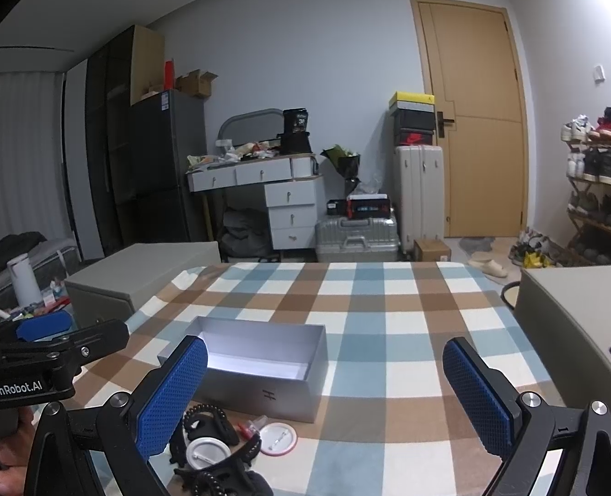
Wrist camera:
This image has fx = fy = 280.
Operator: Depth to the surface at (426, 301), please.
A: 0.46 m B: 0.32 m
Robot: A
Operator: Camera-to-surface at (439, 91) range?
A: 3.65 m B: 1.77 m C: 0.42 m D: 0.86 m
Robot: B
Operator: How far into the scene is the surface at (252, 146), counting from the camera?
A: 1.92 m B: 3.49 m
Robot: A
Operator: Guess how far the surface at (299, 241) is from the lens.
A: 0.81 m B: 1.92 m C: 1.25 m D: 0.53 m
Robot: B
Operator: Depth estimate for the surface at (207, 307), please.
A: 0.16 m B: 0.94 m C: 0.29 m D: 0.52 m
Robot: D
